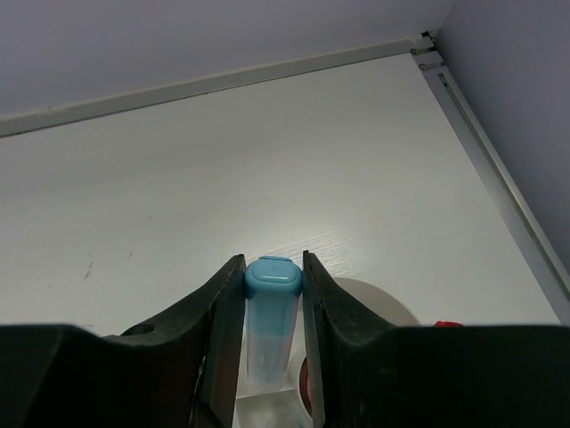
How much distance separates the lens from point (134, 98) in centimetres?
44.4

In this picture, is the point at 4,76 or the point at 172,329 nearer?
the point at 172,329

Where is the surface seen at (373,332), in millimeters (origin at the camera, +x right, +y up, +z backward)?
(18, -23, -71)

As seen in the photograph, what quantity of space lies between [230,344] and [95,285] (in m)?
0.31

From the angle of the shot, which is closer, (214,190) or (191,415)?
(191,415)

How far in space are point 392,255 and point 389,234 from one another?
0.02 m

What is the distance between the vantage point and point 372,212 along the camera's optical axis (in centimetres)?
39.5

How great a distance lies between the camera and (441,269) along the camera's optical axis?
37.4cm

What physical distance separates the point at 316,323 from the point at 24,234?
0.40 meters

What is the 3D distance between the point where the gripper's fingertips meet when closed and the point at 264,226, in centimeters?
23.4

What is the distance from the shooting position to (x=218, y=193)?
395mm

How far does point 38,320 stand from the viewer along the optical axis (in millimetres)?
336

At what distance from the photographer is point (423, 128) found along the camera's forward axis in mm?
442

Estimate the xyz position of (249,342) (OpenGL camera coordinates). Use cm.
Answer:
(-1.7, -5.8, -16.0)

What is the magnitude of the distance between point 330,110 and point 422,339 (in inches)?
17.29

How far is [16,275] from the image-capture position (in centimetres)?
35.0

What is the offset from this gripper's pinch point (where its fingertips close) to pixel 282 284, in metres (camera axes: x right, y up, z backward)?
(0.004, -0.007, 0.014)

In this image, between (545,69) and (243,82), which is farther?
(243,82)

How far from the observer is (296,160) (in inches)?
16.34

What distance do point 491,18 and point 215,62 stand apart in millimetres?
350

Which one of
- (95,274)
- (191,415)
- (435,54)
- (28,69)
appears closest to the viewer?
(191,415)

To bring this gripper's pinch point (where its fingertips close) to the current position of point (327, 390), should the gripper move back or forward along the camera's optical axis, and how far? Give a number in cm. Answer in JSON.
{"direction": "back", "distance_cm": 8.4}

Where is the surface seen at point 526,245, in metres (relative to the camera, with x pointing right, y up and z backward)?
(0.275, -0.033, -0.399)

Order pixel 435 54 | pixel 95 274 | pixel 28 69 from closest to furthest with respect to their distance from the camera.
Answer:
pixel 95 274 → pixel 28 69 → pixel 435 54

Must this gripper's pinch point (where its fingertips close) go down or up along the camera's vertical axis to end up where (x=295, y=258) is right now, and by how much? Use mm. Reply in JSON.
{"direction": "down", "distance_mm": 24}

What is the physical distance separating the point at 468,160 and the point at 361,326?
41.8cm

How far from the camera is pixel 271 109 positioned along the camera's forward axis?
1.448 ft
